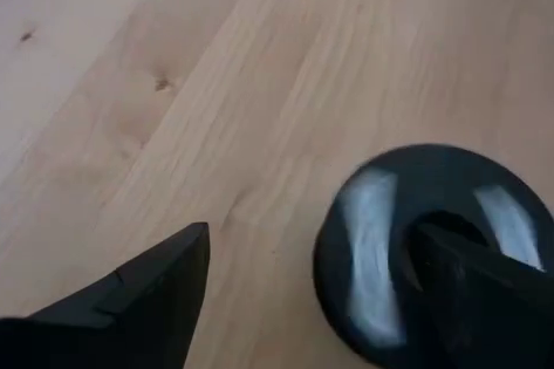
To aim directly at the small round black spool located at x=440, y=171, the end effector must shift, in its own camera frame, up.
The lateral move that lines the hand up with the small round black spool located at x=440, y=171 is 38 mm to the right.
The approach depth from the fingertips to the small round black spool located at x=440, y=171 is about 10 mm.
